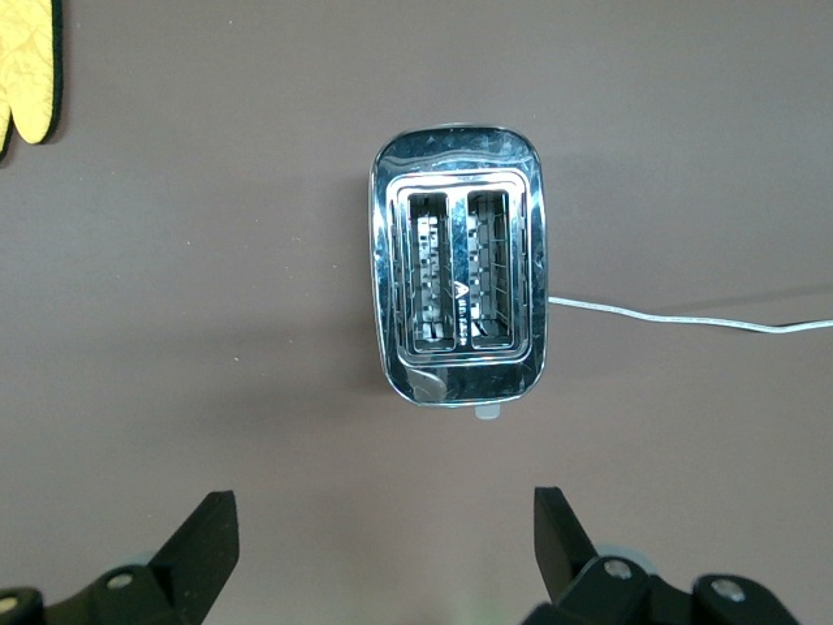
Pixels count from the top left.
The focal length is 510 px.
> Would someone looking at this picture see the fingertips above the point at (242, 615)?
yes
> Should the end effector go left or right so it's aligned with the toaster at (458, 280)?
right
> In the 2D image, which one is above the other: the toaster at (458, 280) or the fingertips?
the toaster at (458, 280)
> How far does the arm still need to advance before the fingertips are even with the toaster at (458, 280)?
11.7 inches
